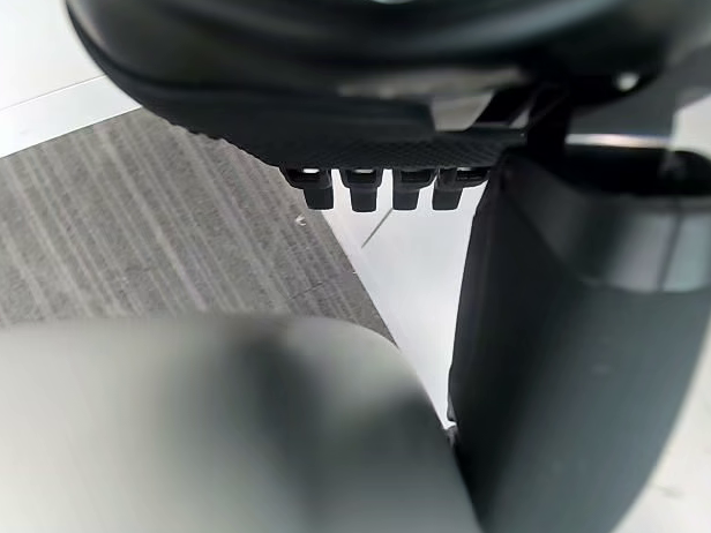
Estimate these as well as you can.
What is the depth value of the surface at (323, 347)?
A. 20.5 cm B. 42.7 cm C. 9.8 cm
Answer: C
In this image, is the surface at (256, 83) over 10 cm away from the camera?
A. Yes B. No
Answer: B
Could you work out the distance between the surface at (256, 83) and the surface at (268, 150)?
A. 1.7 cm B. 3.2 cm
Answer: A
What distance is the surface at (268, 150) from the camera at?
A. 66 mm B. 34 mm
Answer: A
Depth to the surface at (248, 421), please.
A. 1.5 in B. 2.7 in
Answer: B
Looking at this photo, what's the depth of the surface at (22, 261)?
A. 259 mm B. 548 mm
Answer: B
